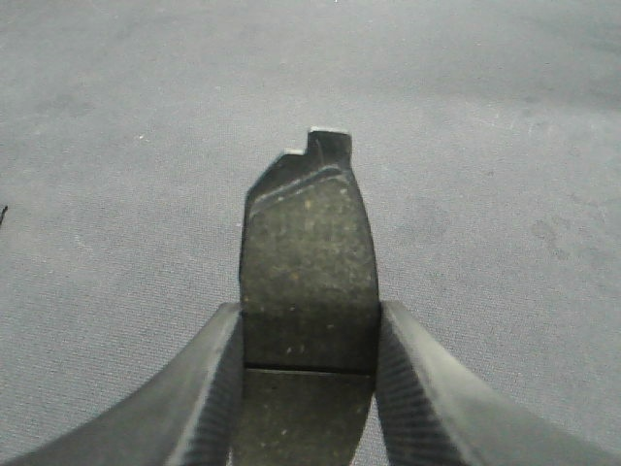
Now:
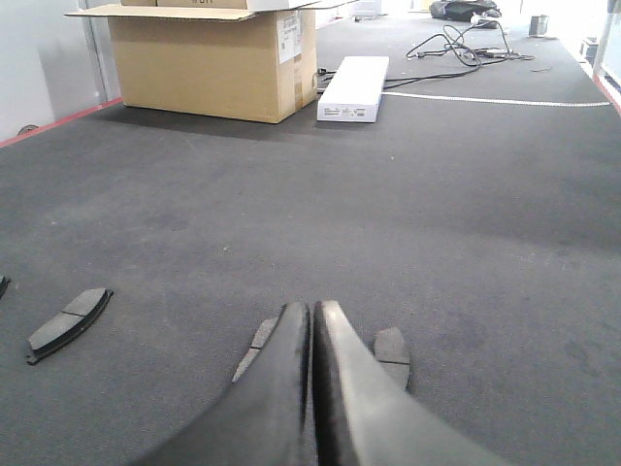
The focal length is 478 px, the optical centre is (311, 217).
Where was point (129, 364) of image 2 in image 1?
[38, 298]
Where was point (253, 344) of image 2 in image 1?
[188, 258]
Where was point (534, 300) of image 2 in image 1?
[498, 174]
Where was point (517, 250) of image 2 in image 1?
[480, 113]
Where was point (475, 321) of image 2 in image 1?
[436, 206]
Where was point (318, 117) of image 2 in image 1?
out of view
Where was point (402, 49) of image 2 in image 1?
out of view
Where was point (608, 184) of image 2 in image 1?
[578, 22]
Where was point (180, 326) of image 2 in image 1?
[96, 244]
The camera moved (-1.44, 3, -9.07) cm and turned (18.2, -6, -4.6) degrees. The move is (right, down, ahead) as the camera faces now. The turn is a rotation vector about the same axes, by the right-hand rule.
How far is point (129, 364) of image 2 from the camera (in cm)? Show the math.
In image 1: (38, 298)
Lens distortion: small
With the camera's turn undone = (38, 298) rotated by (-18.2, 6, 4.6) degrees = (65, 437)
Shift in y = 437 - 364 = 73 px
Pixels from centre = 437 - 217 = 220 px
Depth = (focal length * move down - pixels from centre * move ahead) / shift = (478 * 3 - 220 * (-9.07)) / 73 = (1434 - (-1995.4)) / 73 = 3429.4 / 73 = 47.0 cm
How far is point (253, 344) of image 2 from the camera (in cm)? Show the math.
In image 1: (188, 258)
Lens distortion: small
With the camera's turn undone = (188, 258) rotated by (-18.2, 6, 4.6) degrees = (224, 409)
Shift in y = 409 - 344 = 65 px
Pixels from centre = 409 - 217 = 192 px
Depth = (focal length * move down - pixels from centre * move ahead) / shift = (478 * 3 - 192 * (-9.07)) / 65 = (1434 - (-1741.44)) / 65 = 3175.44 / 65 = 48.9 cm
